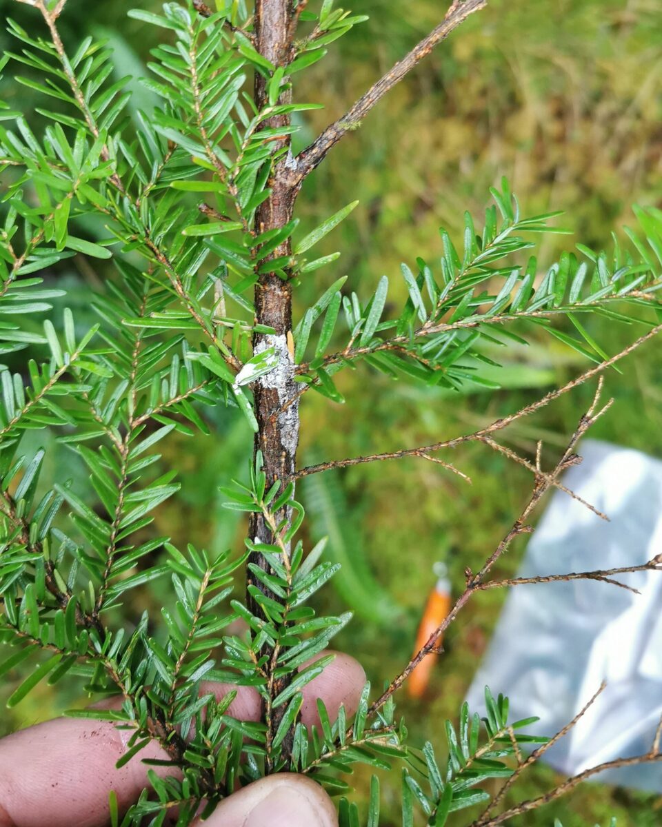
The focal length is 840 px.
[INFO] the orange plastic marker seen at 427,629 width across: 2.2 centimetres
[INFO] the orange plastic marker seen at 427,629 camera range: 74.8 centimetres
